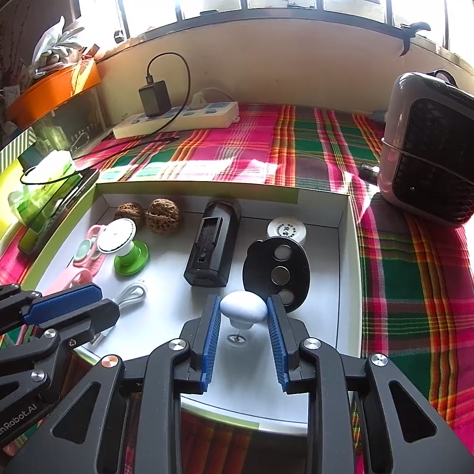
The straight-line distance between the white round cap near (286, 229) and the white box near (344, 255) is 4.2 cm.
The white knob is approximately 2.1 cm in width.
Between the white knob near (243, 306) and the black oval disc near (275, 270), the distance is 2.9 cm.
